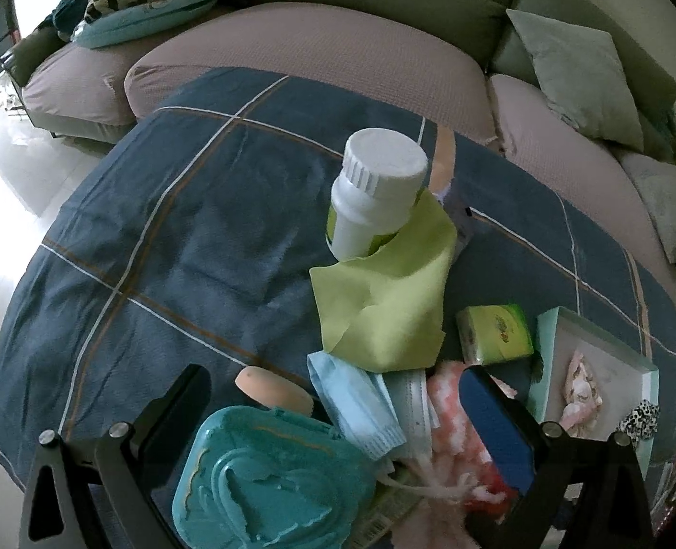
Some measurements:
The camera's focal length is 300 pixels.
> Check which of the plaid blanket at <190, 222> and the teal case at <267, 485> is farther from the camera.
the plaid blanket
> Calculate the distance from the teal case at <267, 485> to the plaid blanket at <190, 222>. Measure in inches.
8 in
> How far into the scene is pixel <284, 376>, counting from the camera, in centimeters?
19 cm
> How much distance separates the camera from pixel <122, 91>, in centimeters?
44 cm
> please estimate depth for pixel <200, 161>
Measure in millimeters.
241 mm
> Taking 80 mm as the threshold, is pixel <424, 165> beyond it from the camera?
yes
